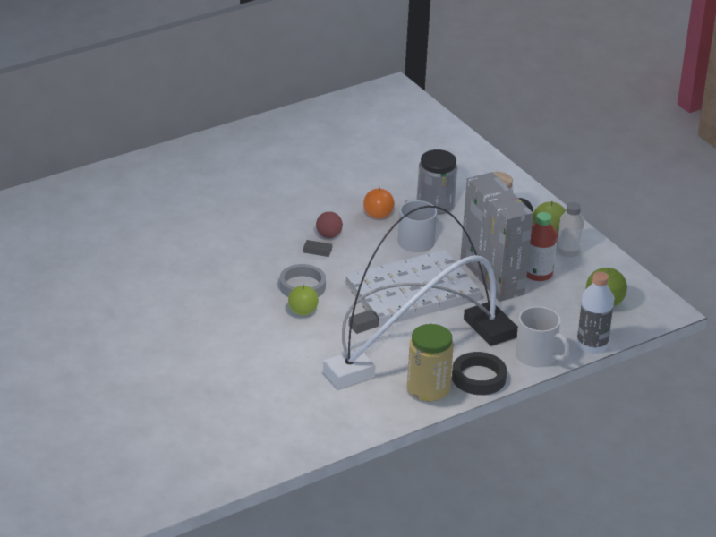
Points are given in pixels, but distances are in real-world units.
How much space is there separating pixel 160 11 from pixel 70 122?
2.139 metres

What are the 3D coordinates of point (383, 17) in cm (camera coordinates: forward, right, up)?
(515.6, 5.9, 58.3)

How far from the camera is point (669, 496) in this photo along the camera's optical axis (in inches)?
201.76

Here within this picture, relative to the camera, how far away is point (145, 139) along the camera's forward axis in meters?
4.948

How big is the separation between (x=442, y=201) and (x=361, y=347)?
598mm

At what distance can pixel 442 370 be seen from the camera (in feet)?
13.855

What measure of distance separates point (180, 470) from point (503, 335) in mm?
742

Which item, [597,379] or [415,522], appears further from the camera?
[597,379]

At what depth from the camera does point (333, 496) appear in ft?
16.664

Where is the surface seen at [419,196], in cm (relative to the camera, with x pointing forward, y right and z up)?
(478.2, 13.2, 15.5)

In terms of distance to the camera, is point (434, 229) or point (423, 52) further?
point (423, 52)

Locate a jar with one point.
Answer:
(430, 362)

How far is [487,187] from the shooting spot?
4.511 metres

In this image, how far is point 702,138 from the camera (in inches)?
251.84

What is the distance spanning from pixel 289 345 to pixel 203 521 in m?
0.524

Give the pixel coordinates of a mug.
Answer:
(540,337)

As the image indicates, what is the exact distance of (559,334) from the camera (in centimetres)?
432.7

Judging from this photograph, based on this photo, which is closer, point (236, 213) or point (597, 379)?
point (236, 213)

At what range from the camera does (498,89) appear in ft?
21.610
